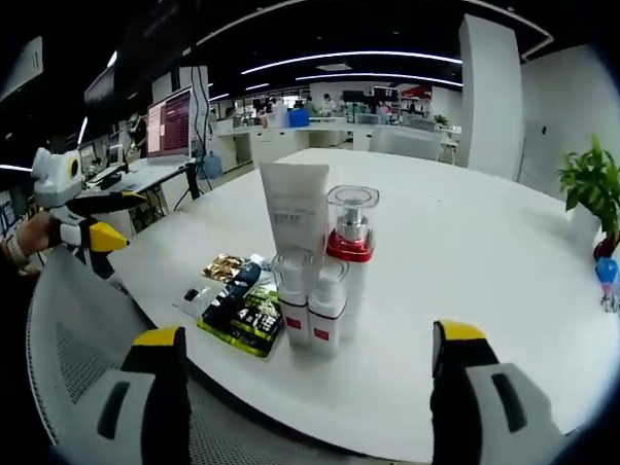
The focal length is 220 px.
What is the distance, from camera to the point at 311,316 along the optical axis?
17.2 centimetres

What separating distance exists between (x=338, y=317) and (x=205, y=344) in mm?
175

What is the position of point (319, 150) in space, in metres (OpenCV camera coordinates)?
(0.054, -0.449, 1.132)

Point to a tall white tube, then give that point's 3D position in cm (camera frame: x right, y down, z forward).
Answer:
(295, 214), at (-1.2, -1.4, 17.3)

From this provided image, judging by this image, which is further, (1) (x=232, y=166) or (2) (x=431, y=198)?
(1) (x=232, y=166)

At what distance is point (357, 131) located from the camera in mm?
2230

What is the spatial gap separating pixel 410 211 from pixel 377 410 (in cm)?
43.3

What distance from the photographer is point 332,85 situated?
4846 millimetres

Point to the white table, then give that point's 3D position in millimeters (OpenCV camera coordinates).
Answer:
[466,263], at (273, 56, 306)

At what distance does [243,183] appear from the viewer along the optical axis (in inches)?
28.45

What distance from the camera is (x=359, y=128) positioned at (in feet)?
7.768

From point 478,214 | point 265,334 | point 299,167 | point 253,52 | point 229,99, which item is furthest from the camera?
point 229,99

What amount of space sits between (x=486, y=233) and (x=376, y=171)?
0.472 metres

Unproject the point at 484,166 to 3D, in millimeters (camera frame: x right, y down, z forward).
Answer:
(2070, -782, 1862)

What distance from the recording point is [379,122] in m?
2.971

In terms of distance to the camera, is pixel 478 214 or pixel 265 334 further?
pixel 478 214

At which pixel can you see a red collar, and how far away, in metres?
(350, 251), 0.161 metres

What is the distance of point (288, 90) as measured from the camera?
4917mm

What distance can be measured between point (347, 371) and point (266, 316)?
0.398 ft

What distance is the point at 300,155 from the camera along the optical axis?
1037 millimetres
